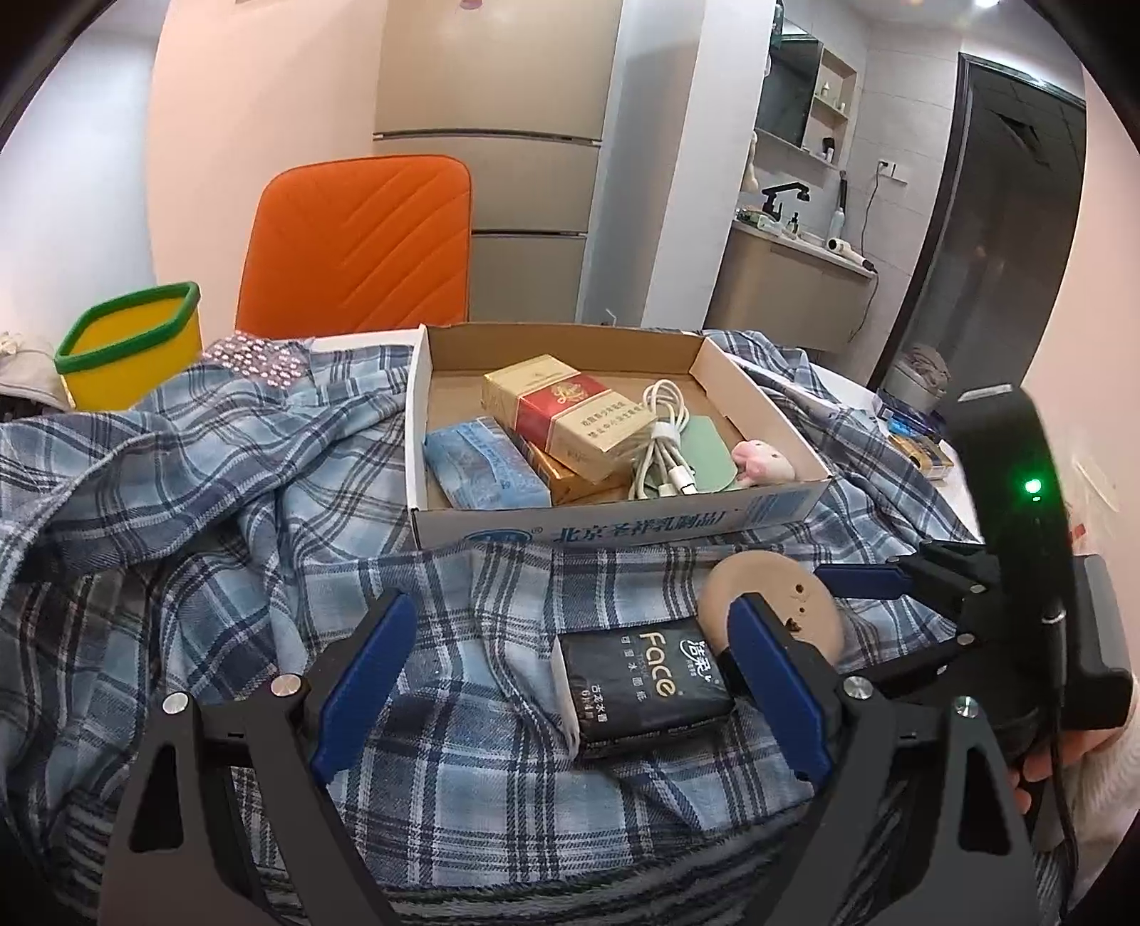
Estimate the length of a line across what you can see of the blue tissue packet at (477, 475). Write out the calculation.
Actual span: about 4.4 cm
Opposite edges: (445, 494), (519, 452)
Apparent span = sqrt((519 - 445)^2 + (494 - 452)^2) = 85 px
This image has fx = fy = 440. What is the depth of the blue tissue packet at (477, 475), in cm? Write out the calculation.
Distance = focal length * actual span / apparent span = 440 * 4.4 / 85 = 22.8 cm
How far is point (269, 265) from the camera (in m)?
0.469
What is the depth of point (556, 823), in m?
0.120
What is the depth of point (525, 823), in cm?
11.9
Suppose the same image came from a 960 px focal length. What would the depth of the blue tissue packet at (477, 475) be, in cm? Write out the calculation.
Distance = focal length * actual span / apparent span = 960 * 4.4 / 85 = 49.7 cm
